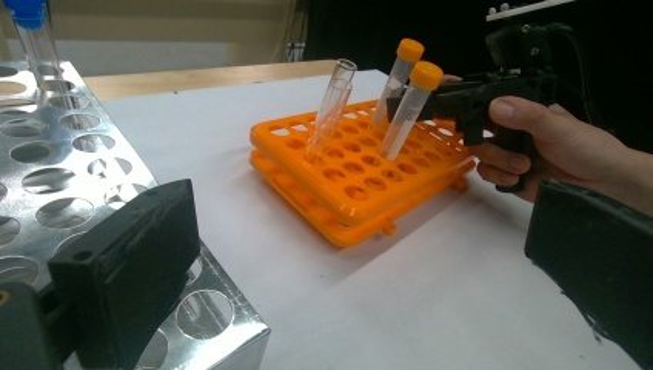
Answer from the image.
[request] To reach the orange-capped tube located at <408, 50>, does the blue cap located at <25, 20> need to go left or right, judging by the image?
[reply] right
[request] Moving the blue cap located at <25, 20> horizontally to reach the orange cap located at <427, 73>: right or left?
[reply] right
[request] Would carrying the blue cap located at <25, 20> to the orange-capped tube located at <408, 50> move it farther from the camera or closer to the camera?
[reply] farther
